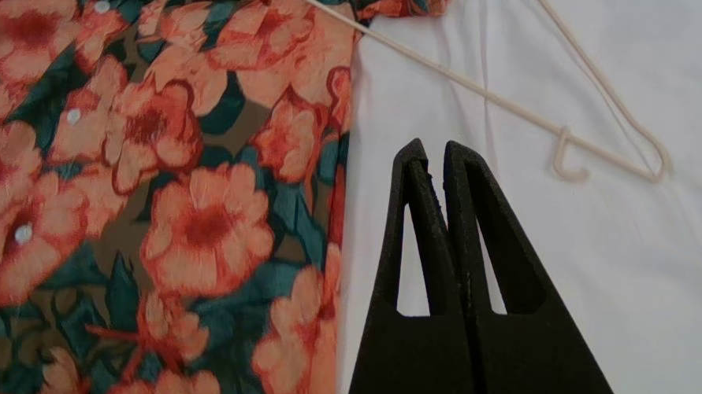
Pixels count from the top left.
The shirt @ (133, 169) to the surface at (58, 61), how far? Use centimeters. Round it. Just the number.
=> 13
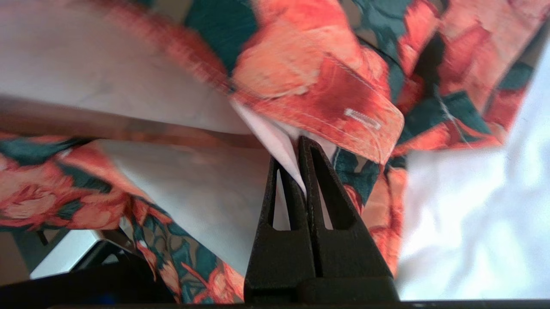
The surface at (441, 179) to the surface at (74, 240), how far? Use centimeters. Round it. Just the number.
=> 56
